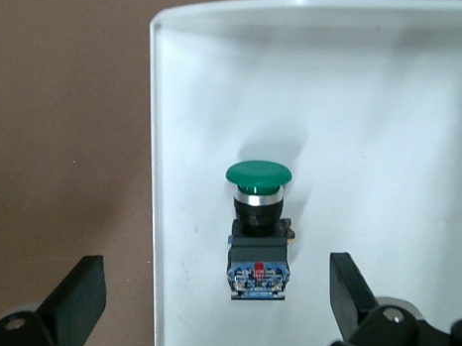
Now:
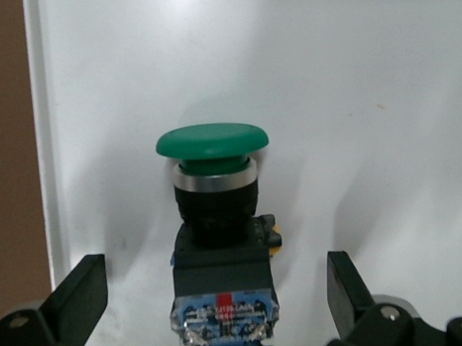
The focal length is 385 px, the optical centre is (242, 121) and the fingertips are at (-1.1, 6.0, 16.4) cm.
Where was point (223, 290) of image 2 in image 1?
[258, 260]
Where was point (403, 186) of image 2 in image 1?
[373, 207]
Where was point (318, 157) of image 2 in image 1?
[321, 185]
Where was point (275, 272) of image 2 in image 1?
[289, 252]
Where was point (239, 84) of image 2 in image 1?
[276, 137]
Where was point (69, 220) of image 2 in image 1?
[165, 211]
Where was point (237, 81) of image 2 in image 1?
[275, 135]
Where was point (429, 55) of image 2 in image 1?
[398, 126]
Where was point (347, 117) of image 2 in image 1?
[341, 162]
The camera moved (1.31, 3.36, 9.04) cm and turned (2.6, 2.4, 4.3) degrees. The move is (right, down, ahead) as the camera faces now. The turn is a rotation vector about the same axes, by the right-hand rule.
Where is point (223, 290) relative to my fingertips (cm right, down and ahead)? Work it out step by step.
Match in image 1: (258, 260)
Lens distortion: small
Without the rotation = (258, 260) rotated by (-2.6, -2.4, -4.3) degrees = (253, 279)
Parallax in x = 253 - 223 = 30 px
Pixels from centre = 253 - 242 = 11 px
Depth = (focal length · move right - pixels from centre · move ahead) / parallax = (385 · 1.31 - 11 · 9.04) / 30 = (504.35 - 99.44) / 30 = 404.91 / 30 = 13.5 cm
Right of the camera = (x - centre x) · depth / focal length = (223 - 242) · 13.5 / 385 = -0.7 cm
Down from the camera = (y - centre y) · depth / focal length = (290 - 121) · 13.5 / 385 = 5.9 cm
From the fingertips = (right, down, depth) - fingertips = (-0.7, 5.9, 13.5) - (-1.1, 6.0, 16.4) = (0.4, -0.1, -2.9) cm
Is that point where the fingertips would close? maybe
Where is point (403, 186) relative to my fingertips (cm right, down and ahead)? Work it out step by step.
Match in image 1: (373, 207)
Lens distortion: small
Without the rotation = (373, 207) rotated by (-2.6, -2.4, -4.3) degrees = (363, 215)
Parallax in x = 363 - 403 = -40 px
Pixels from centre = 363 - 242 = 121 px
Depth = (focal length · move right - pixels from centre · move ahead) / parallax = (385 · 1.31 - 121 · 9.04) / (-40) = (504.35 - 1093.84) / (-40) = -589.49 / (-40) = 14.7 cm
Right of the camera = (x - centre x) · depth / focal length = (403 - 242) · 14.7 / 385 = 6.1 cm
Down from the camera = (y - centre y) · depth / focal length = (186 - 121) · 14.7 / 385 = 2.5 cm
From the fingertips = (right, down, depth) - fingertips = (6.1, 2.5, 14.7) - (-1.1, 6.0, 16.4) = (7.2, -3.5, -1.7) cm
Is that point where the fingertips would close? no
